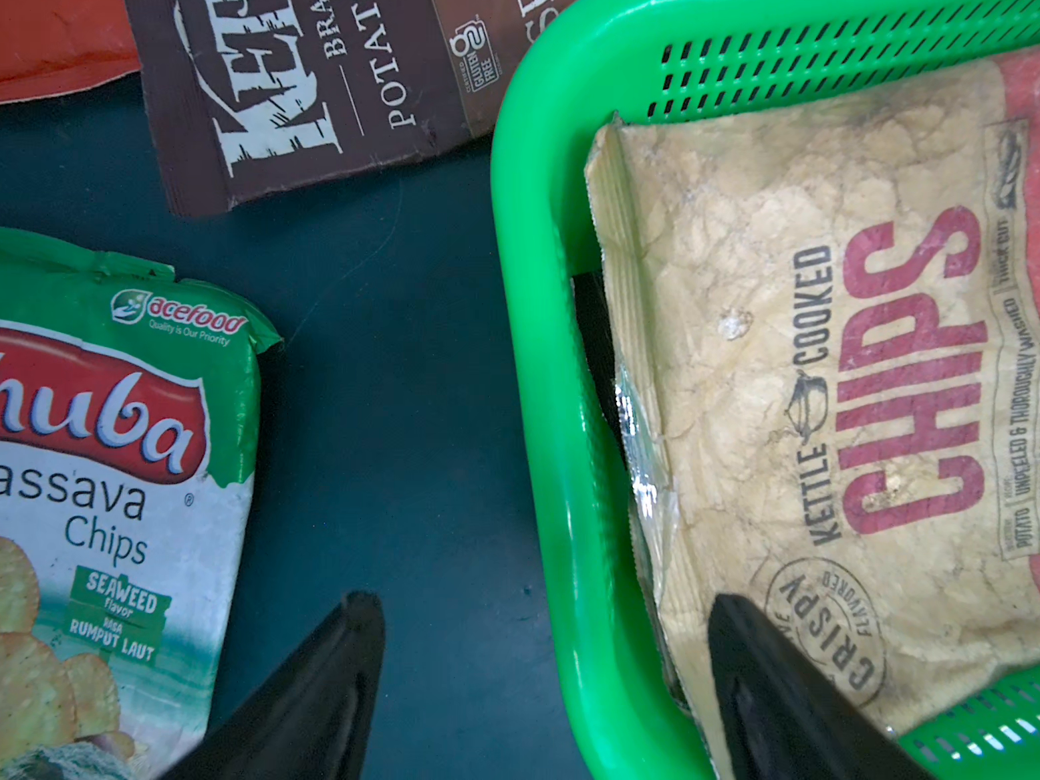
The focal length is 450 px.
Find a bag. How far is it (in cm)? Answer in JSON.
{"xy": [899, 271], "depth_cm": 15.2}
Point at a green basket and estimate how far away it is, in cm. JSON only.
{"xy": [668, 49], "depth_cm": 16.2}
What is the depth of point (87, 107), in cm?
23.0
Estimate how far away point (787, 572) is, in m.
0.161
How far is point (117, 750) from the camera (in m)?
0.197
